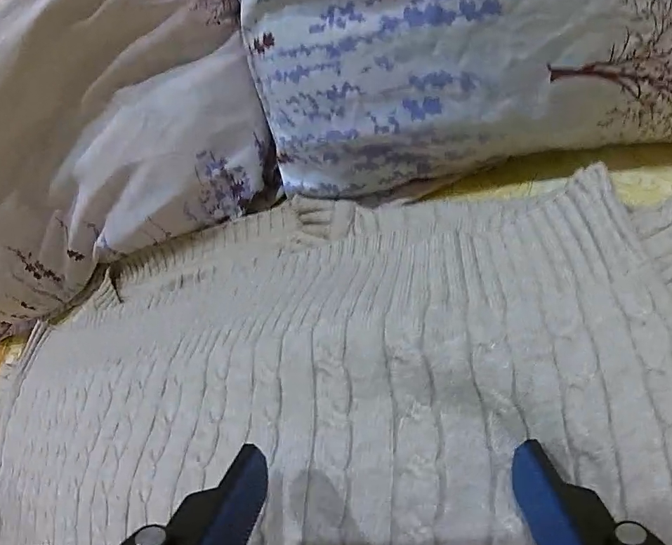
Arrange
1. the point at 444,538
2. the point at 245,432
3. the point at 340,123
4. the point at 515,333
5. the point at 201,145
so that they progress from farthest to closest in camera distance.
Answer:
the point at 201,145 > the point at 340,123 > the point at 245,432 > the point at 515,333 > the point at 444,538

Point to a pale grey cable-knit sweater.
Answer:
(364, 391)

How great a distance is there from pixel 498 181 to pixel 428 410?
129mm

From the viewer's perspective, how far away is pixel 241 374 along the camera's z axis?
0.176m

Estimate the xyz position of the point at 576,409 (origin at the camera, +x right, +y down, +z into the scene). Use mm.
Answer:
(69, 38, 106)

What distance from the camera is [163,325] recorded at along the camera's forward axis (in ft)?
0.786

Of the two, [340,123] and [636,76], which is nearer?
[636,76]

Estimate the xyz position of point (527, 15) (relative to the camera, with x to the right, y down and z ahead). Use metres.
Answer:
(0.070, -0.107, 0.139)

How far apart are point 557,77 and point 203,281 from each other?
0.707 ft

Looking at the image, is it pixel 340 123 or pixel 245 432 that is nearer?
pixel 245 432

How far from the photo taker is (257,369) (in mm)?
174

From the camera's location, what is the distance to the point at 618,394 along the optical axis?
0.334ft

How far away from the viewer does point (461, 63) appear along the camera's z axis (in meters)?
0.162

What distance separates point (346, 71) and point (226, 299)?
130 millimetres

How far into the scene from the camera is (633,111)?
0.153m

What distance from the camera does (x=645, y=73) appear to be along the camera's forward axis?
0.137 meters

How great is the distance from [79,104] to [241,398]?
214mm

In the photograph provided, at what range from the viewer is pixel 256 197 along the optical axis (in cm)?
26.5
